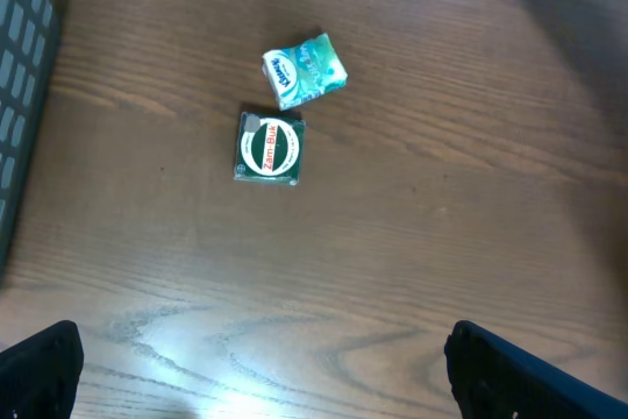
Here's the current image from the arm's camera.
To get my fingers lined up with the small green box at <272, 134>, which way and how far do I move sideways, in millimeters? The horizontal offset in the image from the tool tip to the small green box at <272, 134> is 11 millimeters to the right.
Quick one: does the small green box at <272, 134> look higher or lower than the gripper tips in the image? In the image, the small green box at <272, 134> appears higher than the gripper tips.
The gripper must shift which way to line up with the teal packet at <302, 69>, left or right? To reach the teal packet at <302, 69>, the hand has to go right.
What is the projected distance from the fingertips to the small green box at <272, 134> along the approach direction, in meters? Projected onto the approach axis, the distance from the fingertips to the small green box at <272, 134> comes to 0.287 meters.
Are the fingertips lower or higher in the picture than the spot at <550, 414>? The fingertips are higher in the picture.
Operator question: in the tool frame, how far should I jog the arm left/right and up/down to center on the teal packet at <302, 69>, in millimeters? To center the teal packet at <302, 69> on the tool axis, the gripper moves 39 millimeters to the right and 35 millimeters up.
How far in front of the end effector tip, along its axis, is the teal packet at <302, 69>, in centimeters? The teal packet at <302, 69> lies ahead of the gripper tips, along the gripper axis, by 31.0 centimeters.
